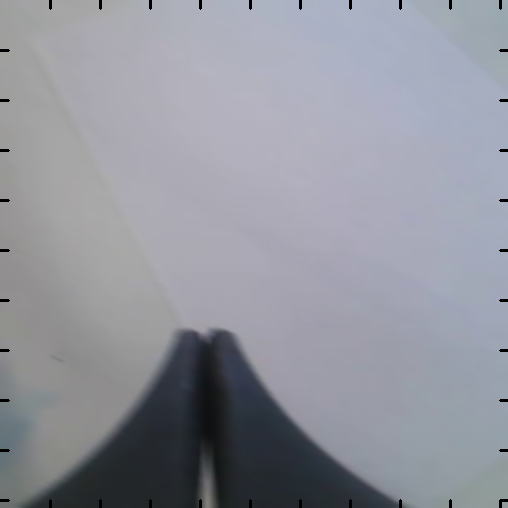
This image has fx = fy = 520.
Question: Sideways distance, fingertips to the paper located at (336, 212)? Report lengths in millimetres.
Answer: 65 millimetres right

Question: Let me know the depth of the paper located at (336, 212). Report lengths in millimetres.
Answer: 249 millimetres

